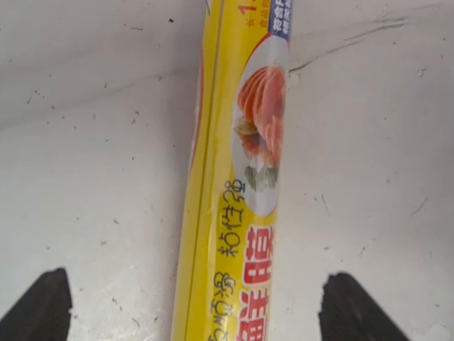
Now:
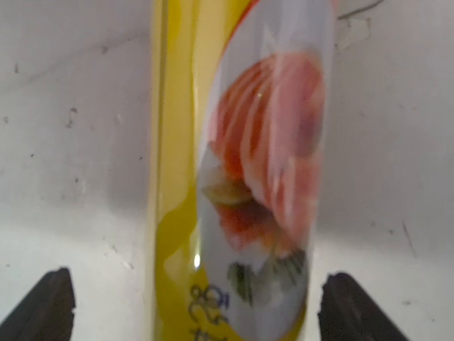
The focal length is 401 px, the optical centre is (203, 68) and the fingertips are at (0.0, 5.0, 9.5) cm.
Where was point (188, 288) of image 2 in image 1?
[223, 182]
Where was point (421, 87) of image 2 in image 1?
[326, 113]
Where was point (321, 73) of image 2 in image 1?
[284, 82]
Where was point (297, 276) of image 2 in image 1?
[275, 182]
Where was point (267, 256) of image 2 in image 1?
[263, 164]
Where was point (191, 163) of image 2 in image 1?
[228, 117]
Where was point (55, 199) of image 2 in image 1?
[117, 170]
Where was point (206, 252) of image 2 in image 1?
[234, 161]
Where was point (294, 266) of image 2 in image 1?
[274, 175]
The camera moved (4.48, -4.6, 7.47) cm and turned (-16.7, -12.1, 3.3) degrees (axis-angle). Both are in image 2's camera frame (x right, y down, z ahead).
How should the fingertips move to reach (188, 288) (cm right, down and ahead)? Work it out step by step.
In image 1: (223, 182)
Lens distortion: small
With the camera's turn undone = (223, 182) rotated by (16.7, 12.1, -3.3) degrees = (311, 60)
Disparity in y = 60 − 288 = -228 px
Pixels from centre = 60 − 68 = -8 px
Depth = (focal length × move down − pixels from centre × move ahead) ÷ disparity = (401 × (-4.6) − (-8) × 7.47) ÷ (-228) = (-1844.6 − (-59.76)) ÷ (-228) = -1784.84 ÷ (-228) = 7.8 cm
Right of the camera ≈ -0.3 cm
Down from the camera ≈ 4.0 cm
From the fingertips = (right, down, depth) − fingertips = (-0.3, 4.0, 7.8) − (0.0, 5.0, 9.5) = (-0.3, -1.0, -1.7) cm
If I closed now, would that point be between the fingertips? maybe
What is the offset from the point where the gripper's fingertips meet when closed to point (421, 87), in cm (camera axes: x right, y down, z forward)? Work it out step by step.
In image 1: (326, 113)
Lens distortion: small
With the camera's turn undone = (326, 113) rotated by (16.7, 12.1, -3.3) degrees = (429, -17)
Disparity in y = -17 − 87 = -104 px
Pixels from centre = -17 − 68 = -85 px
Depth = (focal length × move down − pixels from centre × move ahead) ÷ disparity = (401 × (-4.6) − (-85) × 7.47) ÷ (-104) = (-1844.6 − (-634.95)) ÷ (-104) = -1209.65 ÷ (-104) = 11.6 cm
Right of the camera = (x − centre x) × depth ÷ focal length = (421 − 203) × 11.6 ÷ 401 = 6.3 cm
Down from the camera = (y − centre y) × depth ÷ focal length = (87 − 68) × 11.6 ÷ 401 = 0.5 cm
From the fingertips = (right, down, depth) − fingertips = (6.3, 0.5, 11.6) − (0.0, 5.0, 9.5) = (6.3, -4.5, 2.1) cm
If I closed now, would that point be between the fingertips? no
